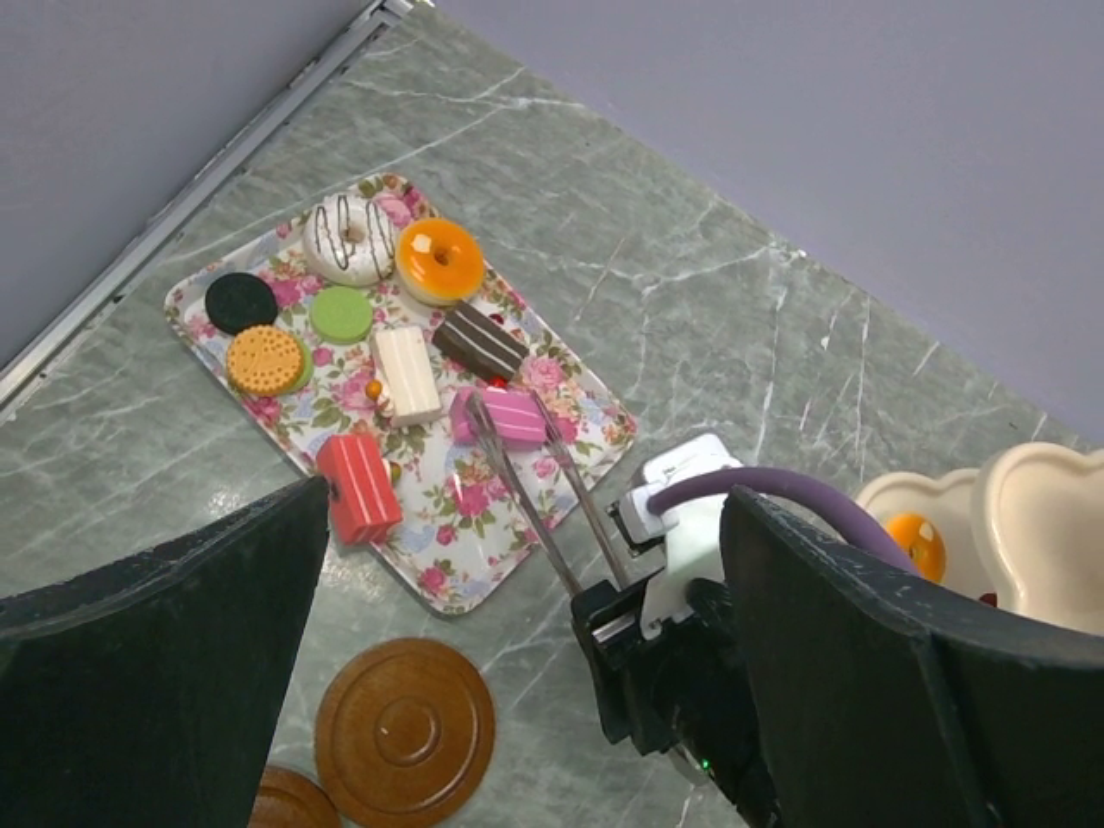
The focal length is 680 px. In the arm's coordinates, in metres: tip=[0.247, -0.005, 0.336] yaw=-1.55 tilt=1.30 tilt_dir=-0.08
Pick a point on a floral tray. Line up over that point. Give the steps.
Floral tray: at (461, 539)
Going straight down, the gripper lands at: (359, 630)
Gap right in the image ≈ 0.061 m
Gap up in the image ≈ 0.064 m
Image right, in the arm's axes = (cos(yaw), sin(yaw)) = (cos(-1.55), sin(-1.55)) = (0.021, -1.000)
Image up, in the arm's axes = (-sin(yaw), cos(yaw)) = (1.000, 0.021)
Move = gap right × image right + gap up × image up = 0.061 × (0.021, -1.000) + 0.064 × (1.000, 0.021) = (0.065, -0.060) m
New position = tip + move = (0.247, -0.005) + (0.065, -0.060) = (0.312, -0.065) m
Length of the move = √(0.065² + (-0.060)²) = 0.088 m
Already lined up (within 0.02 m)? 0.088 ≥ 0.02, so no
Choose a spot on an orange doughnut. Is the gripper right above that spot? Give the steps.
Orange doughnut: at (439, 257)
Going straight down, the gripper lands at: (359, 630)
Gap right in the image ≈ 0.023 m
Gap up in the image ≈ 0.271 m
Image right, in the arm's axes = (cos(yaw), sin(yaw)) = (cos(-1.55), sin(-1.55)) = (0.021, -1.000)
Image up, in the arm's axes = (-sin(yaw), cos(yaw)) = (1.000, 0.021)
Move = gap right × image right + gap up × image up = 0.023 × (0.021, -1.000) + 0.271 × (1.000, 0.021) = (0.271, -0.017) m
New position = tip + move = (0.247, -0.005) + (0.271, -0.017) = (0.518, -0.022) m
Length of the move = √(0.271² + (-0.017)²) = 0.272 m
Lined up (within 0.02 m)? 0.272 ≥ 0.02, so no
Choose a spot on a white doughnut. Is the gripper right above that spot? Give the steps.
White doughnut: at (347, 232)
Going straight down, the gripper lands at: (359, 630)
Gap right in the image ≈ -0.046 m
Gap up in the image ≈ 0.279 m
Image right, in the arm's axes = (cos(yaw), sin(yaw)) = (cos(-1.55), sin(-1.55)) = (0.021, -1.000)
Image up, in the arm's axes = (-sin(yaw), cos(yaw)) = (1.000, 0.021)
Move = gap right × image right + gap up × image up = -0.046 × (0.021, -1.000) + 0.279 × (1.000, 0.021) = (0.278, 0.052) m
New position = tip + move = (0.247, -0.005) + (0.278, 0.052) = (0.525, 0.047) m
Length of the move = √(0.278² + 0.052²) = 0.283 m
Lined up (within 0.02 m)? 0.283 ≥ 0.02, so no
